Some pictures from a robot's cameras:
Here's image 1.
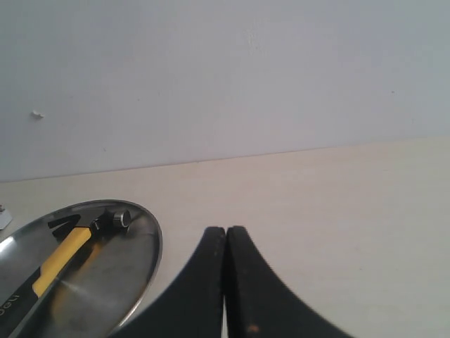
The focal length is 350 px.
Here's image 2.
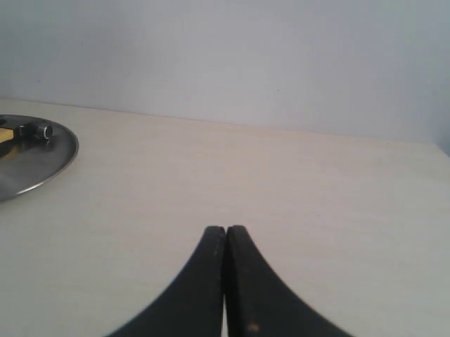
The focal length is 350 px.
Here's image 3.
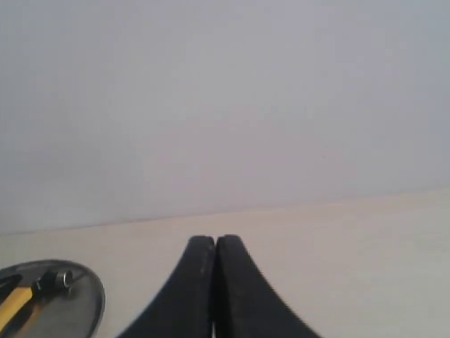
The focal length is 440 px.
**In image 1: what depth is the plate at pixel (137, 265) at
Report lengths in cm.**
42.2 centimeters

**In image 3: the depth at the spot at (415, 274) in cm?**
53.8 centimeters

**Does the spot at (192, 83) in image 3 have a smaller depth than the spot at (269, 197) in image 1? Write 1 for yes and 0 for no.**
0

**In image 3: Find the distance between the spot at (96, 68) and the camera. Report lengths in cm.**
62.8 centimeters

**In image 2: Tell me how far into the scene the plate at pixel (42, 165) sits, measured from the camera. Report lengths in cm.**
50.0 centimeters

